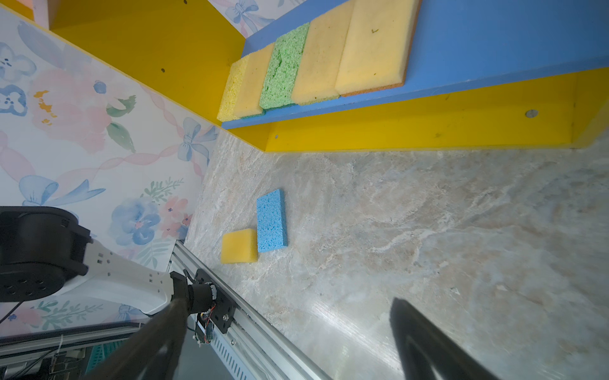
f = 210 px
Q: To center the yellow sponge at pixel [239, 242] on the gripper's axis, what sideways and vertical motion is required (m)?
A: 0.111 left and 0.244 down
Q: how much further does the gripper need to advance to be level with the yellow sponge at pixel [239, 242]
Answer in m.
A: 0.340
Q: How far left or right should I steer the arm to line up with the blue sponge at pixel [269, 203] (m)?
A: 0.038 left
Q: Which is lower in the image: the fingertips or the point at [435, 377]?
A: the point at [435, 377]
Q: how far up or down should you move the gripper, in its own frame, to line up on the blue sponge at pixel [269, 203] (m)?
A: 0.157 down
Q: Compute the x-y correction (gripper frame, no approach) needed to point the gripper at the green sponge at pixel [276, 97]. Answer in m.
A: 0.015 left and 0.061 up
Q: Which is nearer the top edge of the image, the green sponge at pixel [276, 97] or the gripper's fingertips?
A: the green sponge at pixel [276, 97]
